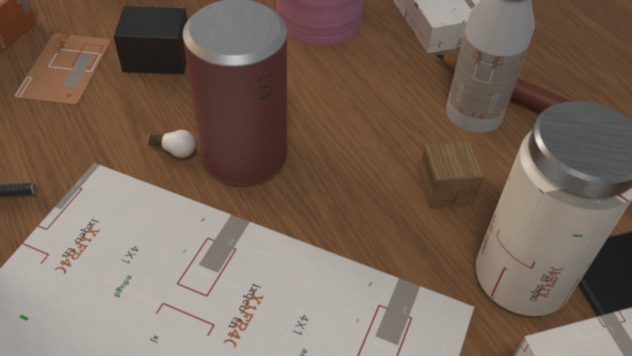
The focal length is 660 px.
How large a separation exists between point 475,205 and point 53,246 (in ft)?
0.988

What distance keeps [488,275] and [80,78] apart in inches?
14.63

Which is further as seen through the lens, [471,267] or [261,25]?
[471,267]

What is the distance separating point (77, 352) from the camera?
402mm

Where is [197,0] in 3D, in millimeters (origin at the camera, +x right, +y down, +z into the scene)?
(-115, -172, 640)

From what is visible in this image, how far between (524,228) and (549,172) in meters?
0.045

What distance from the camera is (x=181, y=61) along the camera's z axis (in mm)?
557

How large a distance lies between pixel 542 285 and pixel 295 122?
235 millimetres

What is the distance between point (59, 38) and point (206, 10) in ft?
0.759

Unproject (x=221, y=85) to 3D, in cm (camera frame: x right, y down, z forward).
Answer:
(-5.9, -5.8, 41.3)

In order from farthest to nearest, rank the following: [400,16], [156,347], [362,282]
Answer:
[400,16], [362,282], [156,347]

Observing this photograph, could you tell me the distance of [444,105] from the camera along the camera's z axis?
0.555m

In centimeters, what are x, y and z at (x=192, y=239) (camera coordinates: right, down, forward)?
(-8.6, 4.3, 45.8)

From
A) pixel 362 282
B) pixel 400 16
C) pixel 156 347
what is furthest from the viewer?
pixel 400 16

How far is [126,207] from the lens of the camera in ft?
1.558

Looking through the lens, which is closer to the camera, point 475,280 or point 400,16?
point 475,280

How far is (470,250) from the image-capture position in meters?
0.461

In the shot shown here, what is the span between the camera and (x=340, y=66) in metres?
0.583

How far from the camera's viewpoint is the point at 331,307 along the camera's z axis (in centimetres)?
42.8

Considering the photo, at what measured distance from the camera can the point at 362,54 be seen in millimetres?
595

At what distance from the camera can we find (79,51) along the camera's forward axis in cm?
58.3

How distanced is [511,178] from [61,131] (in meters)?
0.347
